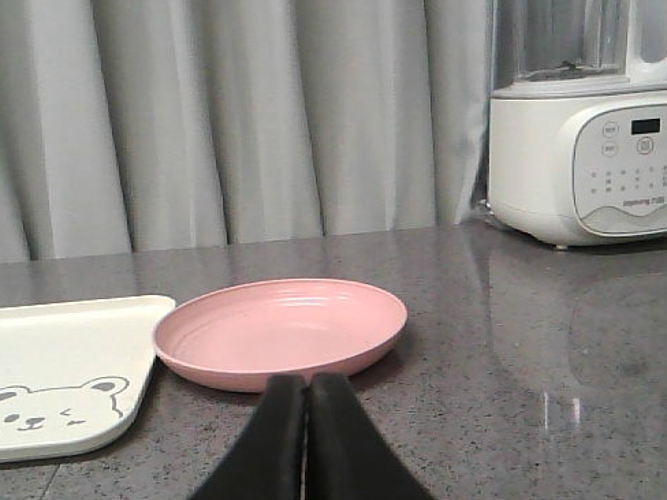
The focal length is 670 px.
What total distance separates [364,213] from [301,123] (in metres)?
0.150

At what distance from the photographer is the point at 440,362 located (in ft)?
1.625

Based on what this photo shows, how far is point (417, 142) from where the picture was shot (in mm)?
890

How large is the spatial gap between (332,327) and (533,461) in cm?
22.1

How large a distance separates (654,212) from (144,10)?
630mm

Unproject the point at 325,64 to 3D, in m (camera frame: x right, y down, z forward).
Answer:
(-0.010, -0.238, 0.872)

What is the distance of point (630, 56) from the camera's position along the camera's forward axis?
741mm

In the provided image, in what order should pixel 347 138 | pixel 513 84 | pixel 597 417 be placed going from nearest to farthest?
pixel 597 417 < pixel 513 84 < pixel 347 138

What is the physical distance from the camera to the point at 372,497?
0.078m

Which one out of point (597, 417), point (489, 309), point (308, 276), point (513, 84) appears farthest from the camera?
point (513, 84)

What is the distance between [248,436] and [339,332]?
454 mm

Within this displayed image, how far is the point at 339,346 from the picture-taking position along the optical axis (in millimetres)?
521

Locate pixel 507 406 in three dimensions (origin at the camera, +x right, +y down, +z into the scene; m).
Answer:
(0.109, 0.098, 0.428)

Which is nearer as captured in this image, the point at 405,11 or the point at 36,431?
the point at 36,431

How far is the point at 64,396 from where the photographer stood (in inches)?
18.41

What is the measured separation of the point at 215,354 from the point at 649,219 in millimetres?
480

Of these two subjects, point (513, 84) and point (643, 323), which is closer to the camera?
point (643, 323)

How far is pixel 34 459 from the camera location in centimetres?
39.7

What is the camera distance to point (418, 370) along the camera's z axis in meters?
0.485

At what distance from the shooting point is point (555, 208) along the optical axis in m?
0.728

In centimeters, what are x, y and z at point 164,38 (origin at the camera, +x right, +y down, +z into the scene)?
(-20.8, -26.1, 83.5)

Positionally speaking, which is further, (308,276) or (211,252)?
(211,252)

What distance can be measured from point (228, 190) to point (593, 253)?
453 mm
